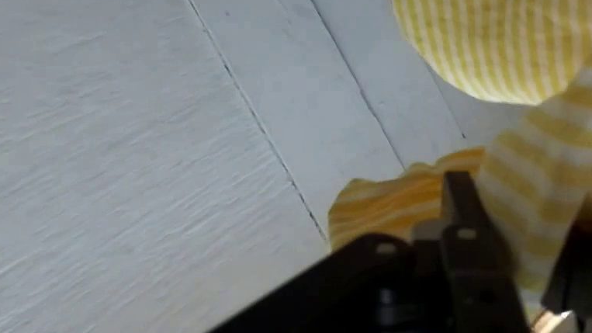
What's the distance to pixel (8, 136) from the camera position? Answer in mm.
About 429 millimeters.
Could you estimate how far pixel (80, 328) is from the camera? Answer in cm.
About 43.5 centimeters.
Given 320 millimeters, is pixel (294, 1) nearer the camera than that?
No.
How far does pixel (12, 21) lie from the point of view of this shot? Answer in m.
About 0.438 meters.
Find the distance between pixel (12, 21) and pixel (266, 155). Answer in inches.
About 8.3 inches.
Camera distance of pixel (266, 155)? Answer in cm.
About 50.7 centimeters.
